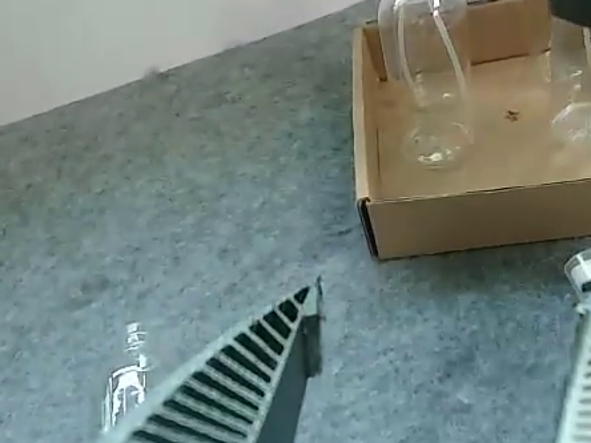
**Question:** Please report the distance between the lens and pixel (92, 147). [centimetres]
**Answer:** 41.3 cm.

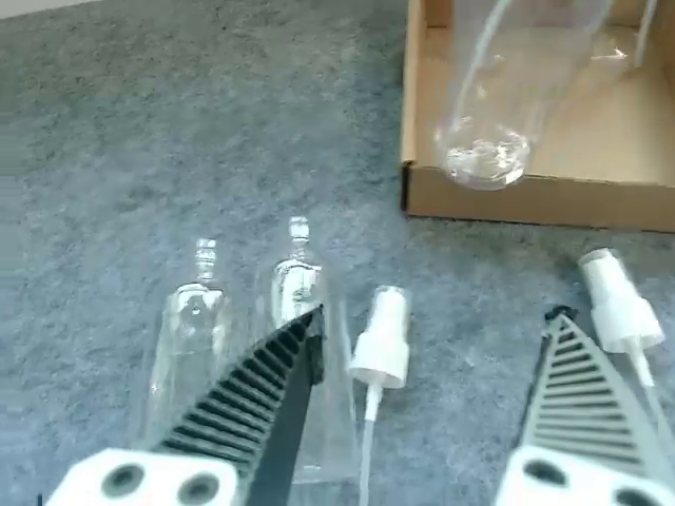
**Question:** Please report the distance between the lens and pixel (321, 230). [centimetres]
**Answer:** 24.8 cm.

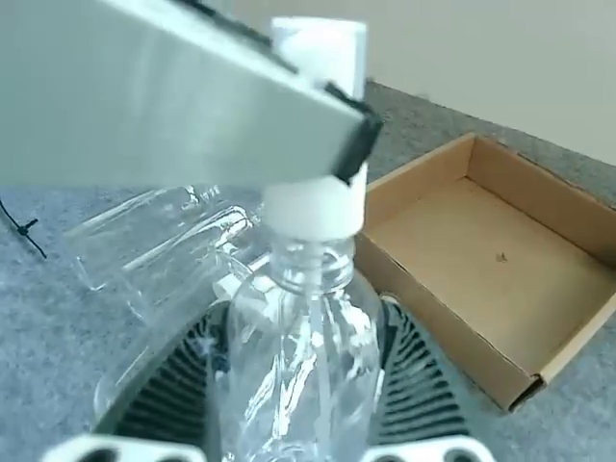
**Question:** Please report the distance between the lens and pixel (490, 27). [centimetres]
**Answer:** 39.9 cm.

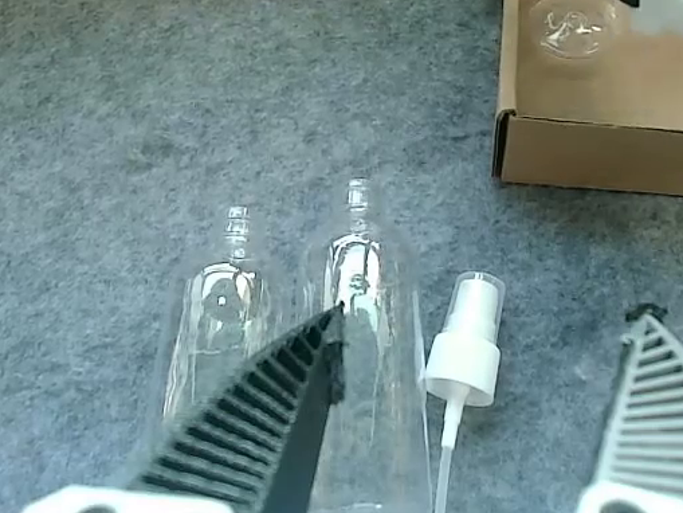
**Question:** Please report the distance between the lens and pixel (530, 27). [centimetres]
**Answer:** 26.9 cm.

